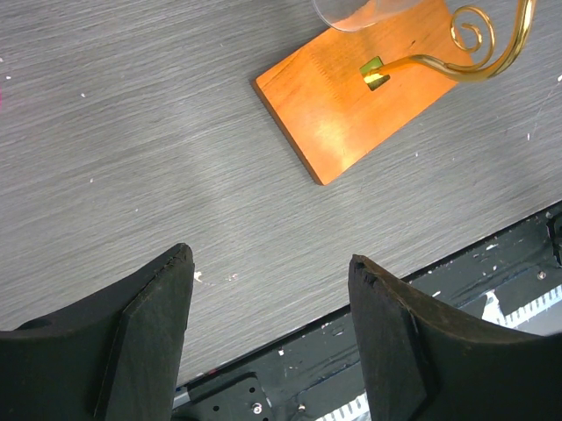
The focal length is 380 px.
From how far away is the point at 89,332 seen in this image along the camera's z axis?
0.221ft

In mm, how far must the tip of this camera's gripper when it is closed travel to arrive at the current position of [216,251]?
230

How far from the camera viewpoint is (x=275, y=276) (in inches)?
15.42

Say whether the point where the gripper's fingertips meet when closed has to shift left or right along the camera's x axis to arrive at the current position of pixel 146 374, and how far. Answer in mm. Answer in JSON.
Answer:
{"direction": "left", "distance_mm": 30}

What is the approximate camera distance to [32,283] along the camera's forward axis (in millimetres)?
329

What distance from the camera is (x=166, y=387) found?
112 millimetres

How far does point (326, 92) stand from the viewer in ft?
1.182

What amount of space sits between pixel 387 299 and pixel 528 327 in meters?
0.522

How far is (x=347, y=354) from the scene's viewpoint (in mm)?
427

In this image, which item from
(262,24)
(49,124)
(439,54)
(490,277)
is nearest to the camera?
(49,124)

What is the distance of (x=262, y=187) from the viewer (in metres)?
0.375

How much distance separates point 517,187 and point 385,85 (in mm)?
229

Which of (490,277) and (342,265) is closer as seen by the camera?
(342,265)

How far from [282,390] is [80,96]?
0.351 metres

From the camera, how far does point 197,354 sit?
0.379 metres

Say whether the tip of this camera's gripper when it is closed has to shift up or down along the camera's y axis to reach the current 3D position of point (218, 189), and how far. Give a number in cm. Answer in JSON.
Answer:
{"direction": "up", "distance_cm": 3.9}

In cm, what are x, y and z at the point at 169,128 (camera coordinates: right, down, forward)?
(-10.2, -7.5, 34.4)

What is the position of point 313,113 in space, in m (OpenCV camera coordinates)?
(0.030, -0.092, 0.359)

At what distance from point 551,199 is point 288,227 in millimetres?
352

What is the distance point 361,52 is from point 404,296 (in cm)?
32.5

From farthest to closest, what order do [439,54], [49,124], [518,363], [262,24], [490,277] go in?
[490,277]
[439,54]
[262,24]
[49,124]
[518,363]

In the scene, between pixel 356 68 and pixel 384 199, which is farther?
pixel 384 199

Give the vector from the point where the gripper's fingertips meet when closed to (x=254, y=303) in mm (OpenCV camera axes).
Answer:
(-24, 77, 240)

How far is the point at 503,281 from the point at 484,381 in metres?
0.497

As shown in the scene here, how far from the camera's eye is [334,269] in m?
0.409

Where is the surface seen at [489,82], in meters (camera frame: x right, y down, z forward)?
(0.240, -0.148, 0.435)

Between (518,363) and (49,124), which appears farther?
(49,124)
